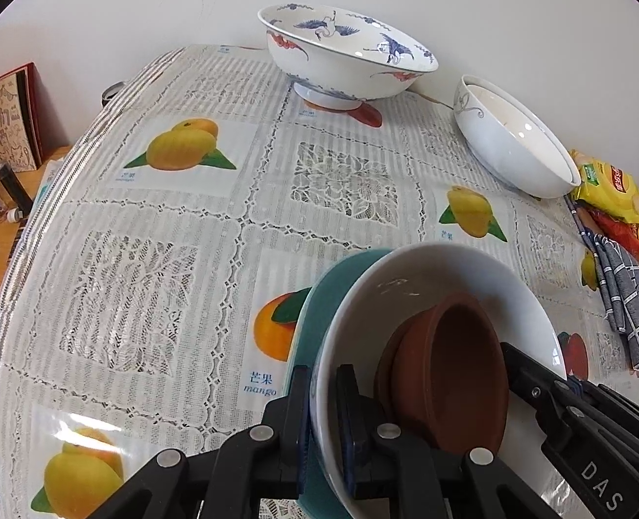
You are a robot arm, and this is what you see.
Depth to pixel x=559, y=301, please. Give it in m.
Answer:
0.238 m
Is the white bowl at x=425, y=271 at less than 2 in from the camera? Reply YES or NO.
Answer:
NO
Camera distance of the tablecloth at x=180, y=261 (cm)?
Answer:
16.3 cm
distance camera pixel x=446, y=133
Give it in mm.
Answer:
327 mm
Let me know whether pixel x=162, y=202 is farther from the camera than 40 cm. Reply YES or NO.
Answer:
NO
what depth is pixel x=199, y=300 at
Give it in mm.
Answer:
155 mm
